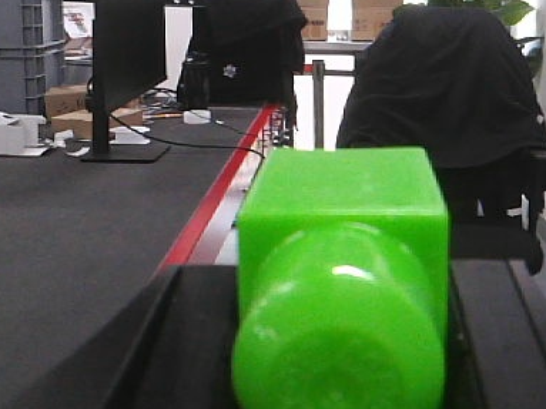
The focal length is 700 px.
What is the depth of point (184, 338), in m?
0.09
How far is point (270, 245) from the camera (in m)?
0.10
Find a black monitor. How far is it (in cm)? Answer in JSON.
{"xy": [127, 39], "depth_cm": 155.7}
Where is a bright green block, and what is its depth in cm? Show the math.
Pixel: (342, 231)
Endpoints: (241, 313), (444, 316)
Size in pixels = √((444 - 241)² + (316 - 313)²) = 203 px
Physical size ≈ 2.6 cm
Depth = focal length · physical size / size in pixels = 700 · 2.6 / 203 = 9.0 cm
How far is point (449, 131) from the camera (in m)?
2.23
